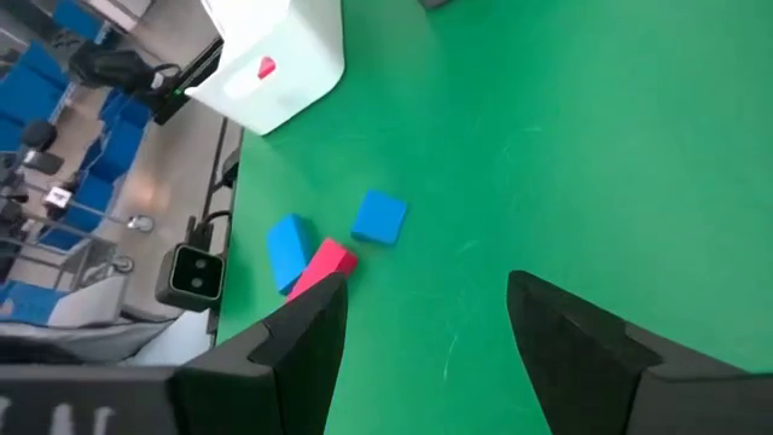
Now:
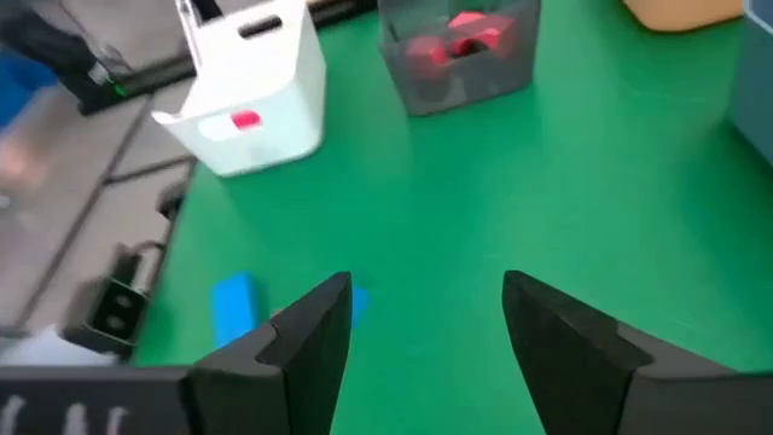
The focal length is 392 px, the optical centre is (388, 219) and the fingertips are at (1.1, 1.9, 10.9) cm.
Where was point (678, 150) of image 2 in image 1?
out of view
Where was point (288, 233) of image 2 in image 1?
[327, 168]
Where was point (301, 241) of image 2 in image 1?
[340, 171]
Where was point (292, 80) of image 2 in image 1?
[290, 6]
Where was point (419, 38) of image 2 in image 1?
out of view
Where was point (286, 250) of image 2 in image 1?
[328, 184]
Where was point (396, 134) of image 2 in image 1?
[420, 35]
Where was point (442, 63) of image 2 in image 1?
out of view
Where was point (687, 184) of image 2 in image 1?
out of view
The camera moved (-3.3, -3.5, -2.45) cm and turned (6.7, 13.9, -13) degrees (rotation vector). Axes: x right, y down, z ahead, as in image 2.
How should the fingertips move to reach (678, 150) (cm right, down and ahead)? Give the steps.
Same point in image 1: out of view, so can't triangulate
Estimated depth ≈ 25.8 cm
Right of the camera ≈ 19.4 cm
Down from the camera ≈ -4.6 cm
Offset = (right, down, depth) − fingertips = (19.4, -4.6, 25.8) − (1.1, 1.9, 10.9) = (18.3, -6.5, 14.9) cm
Is that point where the fingertips would close? no
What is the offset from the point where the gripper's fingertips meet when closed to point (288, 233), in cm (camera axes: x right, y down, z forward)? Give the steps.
Same point in image 1: (327, 168)
Lens distortion: small
Corrected for the turn = (327, 168) rotated by (-6.7, -13.9, 13) degrees = (235, 188)
Disparity in x = 235 − 288 = -53 px
Pixels from centre = 235 − 388 = -153 px
Depth = (focal length × move right − pixels from centre × move ahead) / disparity = (392 × (-3.3) − (-153) × (-2.45)) / (-53) = (-1293.6 − 374.85) / (-53) = -1668.45 / (-53) = 31.5 cm
Right of the camera = (x − centre x) × depth / focal length = (288 − 388) × 31.5 / 392 = -8.0 cm
Down from the camera = (y − centre y) × depth / focal length = (233 − 219) × 31.5 / 392 = 1.1 cm
Offset = (right, down, depth) − fingertips = (-8.0, 1.1, 31.5) − (1.1, 1.9, 10.9) = (-9.1, -0.8, 20.6) cm
Is that point where the fingertips would close? no
